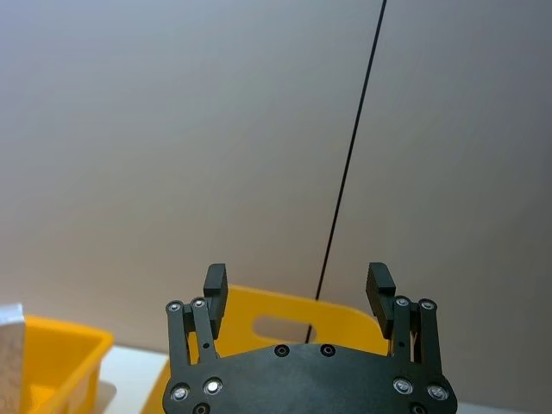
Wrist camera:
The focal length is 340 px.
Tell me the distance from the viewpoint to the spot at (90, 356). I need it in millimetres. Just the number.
309
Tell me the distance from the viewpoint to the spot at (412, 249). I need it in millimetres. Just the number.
426
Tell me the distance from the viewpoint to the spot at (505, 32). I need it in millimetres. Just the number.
379
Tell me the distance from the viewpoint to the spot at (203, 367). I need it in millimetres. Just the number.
114
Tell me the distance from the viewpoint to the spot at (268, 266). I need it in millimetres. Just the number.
426
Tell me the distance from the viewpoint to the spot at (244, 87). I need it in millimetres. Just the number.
386
